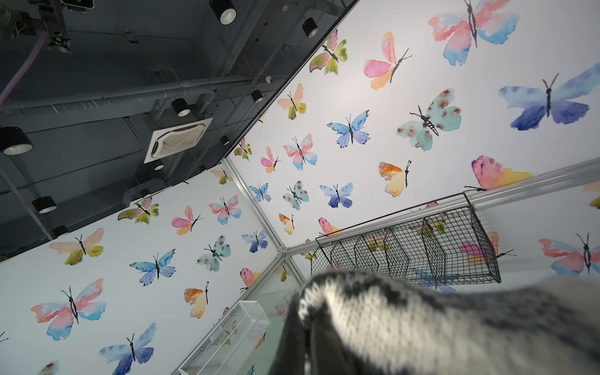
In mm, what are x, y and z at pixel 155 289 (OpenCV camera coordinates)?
(-524, 345, 752)

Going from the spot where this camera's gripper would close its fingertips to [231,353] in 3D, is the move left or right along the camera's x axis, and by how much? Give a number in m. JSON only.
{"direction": "left", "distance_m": 0.224}

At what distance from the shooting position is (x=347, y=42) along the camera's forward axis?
1.841 ft

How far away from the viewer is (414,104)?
542mm

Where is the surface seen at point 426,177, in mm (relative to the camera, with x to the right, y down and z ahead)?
(356, -24, 599)

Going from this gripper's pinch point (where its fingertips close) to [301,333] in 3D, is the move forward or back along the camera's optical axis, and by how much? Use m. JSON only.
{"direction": "back", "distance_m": 0.024}

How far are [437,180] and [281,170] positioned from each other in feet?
1.85

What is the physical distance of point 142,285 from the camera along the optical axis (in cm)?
73.0

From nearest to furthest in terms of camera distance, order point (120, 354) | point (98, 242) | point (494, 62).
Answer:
point (494, 62) < point (120, 354) < point (98, 242)

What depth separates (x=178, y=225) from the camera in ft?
2.83

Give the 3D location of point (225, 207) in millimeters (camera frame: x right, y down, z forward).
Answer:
(-367, 94, 1008)

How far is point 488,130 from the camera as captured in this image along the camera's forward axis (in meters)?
0.48

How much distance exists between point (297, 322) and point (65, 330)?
35.57 inches

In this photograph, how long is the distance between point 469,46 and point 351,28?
26.9 centimetres

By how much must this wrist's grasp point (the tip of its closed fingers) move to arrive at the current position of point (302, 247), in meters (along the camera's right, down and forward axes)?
(0.005, 0.219, 0.901)

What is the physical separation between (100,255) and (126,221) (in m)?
0.12

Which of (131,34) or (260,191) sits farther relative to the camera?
(131,34)

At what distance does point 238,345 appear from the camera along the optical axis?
27.02 inches

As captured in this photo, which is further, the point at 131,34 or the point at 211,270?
the point at 131,34

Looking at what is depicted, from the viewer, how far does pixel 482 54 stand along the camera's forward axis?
44.1cm

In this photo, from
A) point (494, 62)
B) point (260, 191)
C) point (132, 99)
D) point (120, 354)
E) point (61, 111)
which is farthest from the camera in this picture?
point (132, 99)

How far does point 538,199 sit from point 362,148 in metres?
0.42

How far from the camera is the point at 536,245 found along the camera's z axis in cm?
52.0

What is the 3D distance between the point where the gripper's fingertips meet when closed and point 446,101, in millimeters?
590

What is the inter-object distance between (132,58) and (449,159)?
3.21m

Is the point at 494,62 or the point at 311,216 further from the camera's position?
the point at 311,216

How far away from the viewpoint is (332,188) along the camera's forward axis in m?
0.79
